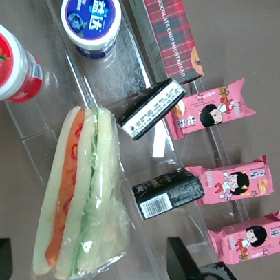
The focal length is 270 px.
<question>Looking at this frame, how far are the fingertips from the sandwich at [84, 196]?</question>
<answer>51 mm.</answer>
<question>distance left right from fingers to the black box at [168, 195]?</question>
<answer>74 mm to the right.</answer>
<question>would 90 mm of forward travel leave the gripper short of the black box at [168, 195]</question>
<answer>Yes.</answer>
